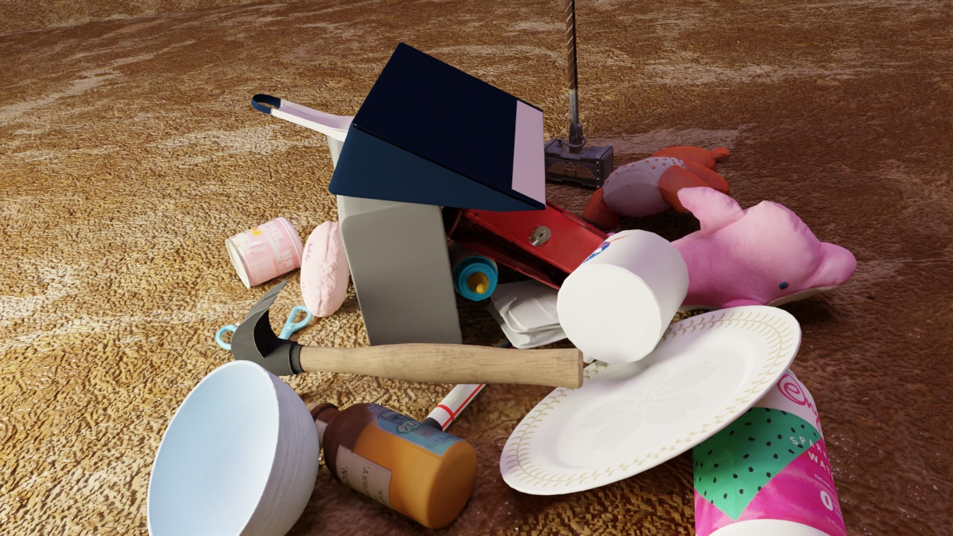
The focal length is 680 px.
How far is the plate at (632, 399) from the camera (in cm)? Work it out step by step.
Edge pixels: (501, 475), (800, 328)
Actual size ~ 25.2 cm
Size in pixels = sqrt((800 - 501)**2 + (475 - 328)**2) = 333 px
Distance = focal length * actual size / size in pixels = 680 * 25.2 / 333 = 51.5 cm
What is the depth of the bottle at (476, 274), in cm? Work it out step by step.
Edge pixels: (449, 242), (489, 297)
Actual size ~ 7.2 cm
Size in pixels = sqrt((489 - 449)**2 + (297 - 242)**2) = 68 px
Distance = focal length * actual size / size in pixels = 680 * 7.2 / 68 = 72.0 cm
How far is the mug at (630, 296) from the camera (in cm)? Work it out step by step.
Edge pixels: (576, 347), (675, 247)
Actual size ~ 12.5 cm
Size in pixels = sqrt((675 - 576)**2 + (347 - 247)**2) = 141 px
Distance = focal length * actual size / size in pixels = 680 * 12.5 / 141 = 60.3 cm
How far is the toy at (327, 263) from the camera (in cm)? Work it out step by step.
Edge pixels: (326, 221), (326, 317)
Actual size ~ 10.9 cm
Size in pixels = 317 - 221 = 96 px
Distance = focal length * actual size / size in pixels = 680 * 10.9 / 96 = 77.2 cm
